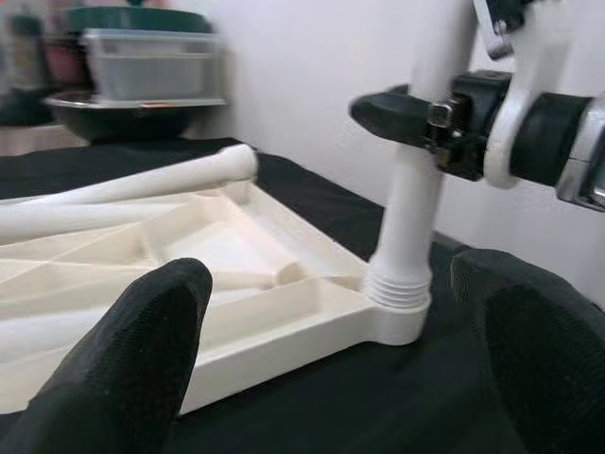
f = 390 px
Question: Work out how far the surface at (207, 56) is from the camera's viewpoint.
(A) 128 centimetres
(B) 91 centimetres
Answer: B

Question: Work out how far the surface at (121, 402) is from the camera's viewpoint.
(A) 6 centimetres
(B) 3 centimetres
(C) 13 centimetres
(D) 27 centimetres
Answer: A

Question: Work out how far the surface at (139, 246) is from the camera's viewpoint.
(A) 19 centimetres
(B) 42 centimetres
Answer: B

